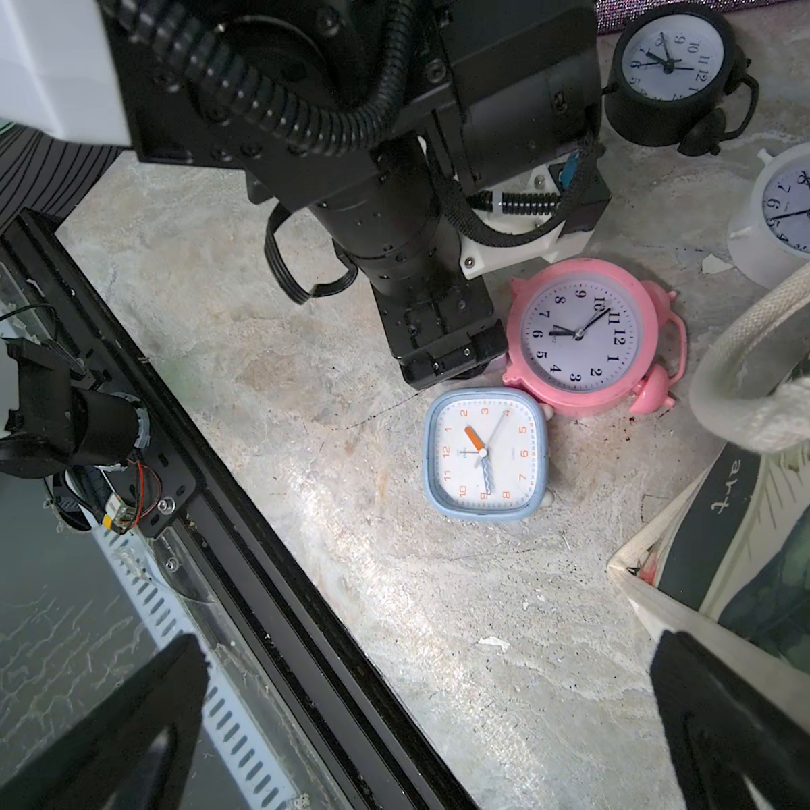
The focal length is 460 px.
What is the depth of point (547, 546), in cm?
34.6
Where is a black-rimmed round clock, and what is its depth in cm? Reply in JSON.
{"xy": [682, 63], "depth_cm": 35.0}
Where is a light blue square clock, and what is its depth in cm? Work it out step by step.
Position in the image: (484, 428)
Opposite edges: (424, 454), (547, 454)
Apparent span = 547 − 424 = 123 px
True span ≈ 9.2 cm
Depth = focal length × true span ÷ apparent span = 460 × 9.2 ÷ 123 = 34.4 cm
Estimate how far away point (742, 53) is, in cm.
36.0
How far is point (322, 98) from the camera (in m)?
0.133
